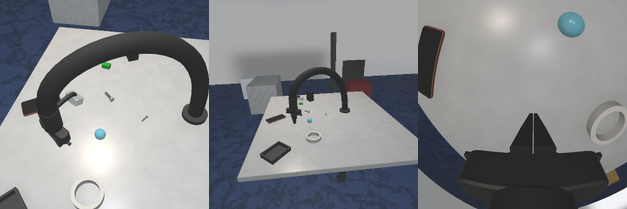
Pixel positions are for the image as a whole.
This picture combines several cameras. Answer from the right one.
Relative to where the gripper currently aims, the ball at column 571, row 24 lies 1.9 in to the right and 4.9 in up.
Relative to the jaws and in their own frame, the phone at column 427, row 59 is 8.5 in to the left, 3.9 in up and 1.8 in forward.
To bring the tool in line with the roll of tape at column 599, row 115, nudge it right.
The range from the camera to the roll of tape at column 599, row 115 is 7.8 in.
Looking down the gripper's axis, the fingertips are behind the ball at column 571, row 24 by 0.6 in.
